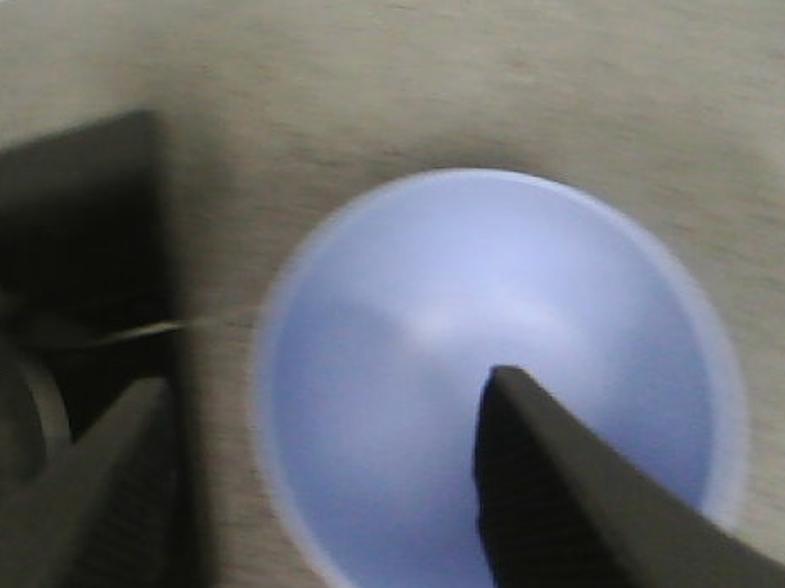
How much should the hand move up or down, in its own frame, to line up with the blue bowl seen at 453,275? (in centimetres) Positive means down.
7.0
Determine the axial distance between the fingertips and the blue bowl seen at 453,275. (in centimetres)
20.0
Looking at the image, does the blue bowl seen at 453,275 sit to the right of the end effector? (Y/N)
Y
